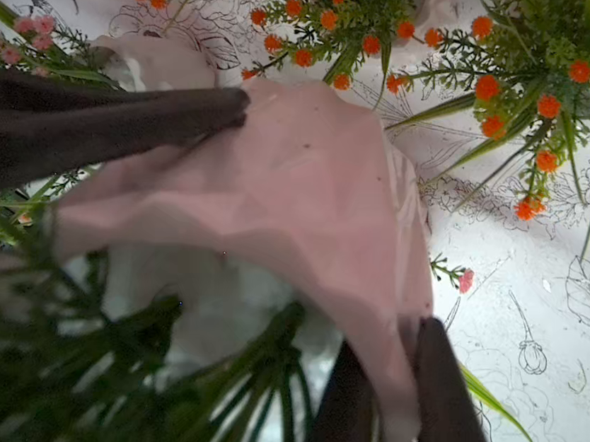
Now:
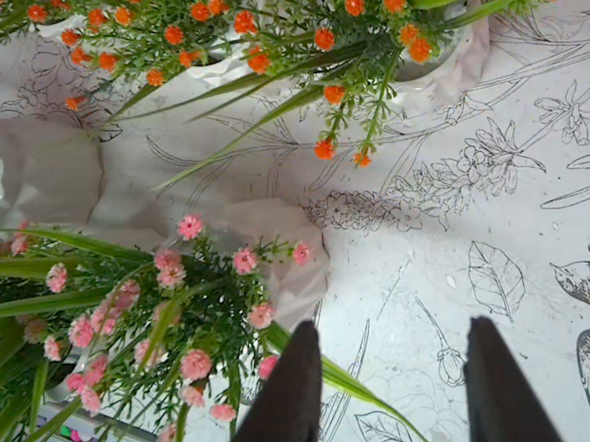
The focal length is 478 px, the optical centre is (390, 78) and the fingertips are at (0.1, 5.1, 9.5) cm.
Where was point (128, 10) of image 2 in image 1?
[334, 15]
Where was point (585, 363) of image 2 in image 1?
out of view
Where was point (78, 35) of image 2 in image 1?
[268, 18]
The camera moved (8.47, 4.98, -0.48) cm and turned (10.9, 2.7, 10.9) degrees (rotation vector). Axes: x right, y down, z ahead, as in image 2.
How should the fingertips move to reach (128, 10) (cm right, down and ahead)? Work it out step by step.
In image 1: (334, 15)
Lens distortion: small
Without the rotation = (334, 15) rotated by (-10.9, -2.7, -10.9) degrees = (309, 120)
Shift in x = 309 - 128 = 181 px
Pixels from centre = 309 - 390 = -81 px
Depth = (focal length · move right - pixels from centre · move ahead) / shift = (478 · 8.47 - (-81) · (-0.48)) / 181 = (4048.66 - 38.88) / 181 = 4009.78 / 181 = 22.2 cm
Right of the camera ≈ -12.2 cm
Down from the camera ≈ -2.9 cm
Offset = (right, down, depth) - fingertips = (-12.2, -2.9, 22.2) - (0.1, 5.1, 9.5) = (-12.3, -8.0, 12.7) cm
If I closed now, would that point be between the fingertips? no
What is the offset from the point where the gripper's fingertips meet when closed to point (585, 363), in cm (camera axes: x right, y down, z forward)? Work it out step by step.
In image 1: out of view, so can't triangulate
Estimated depth ≈ 29.1 cm
Right of the camera ≈ 11.9 cm
Down from the camera ≈ 16.2 cm
Offset = (right, down, depth) - fingertips = (11.9, 16.2, 29.1) - (0.1, 5.1, 9.5) = (11.8, 11.1, 19.6) cm
If I closed now, would that point be between the fingertips? no
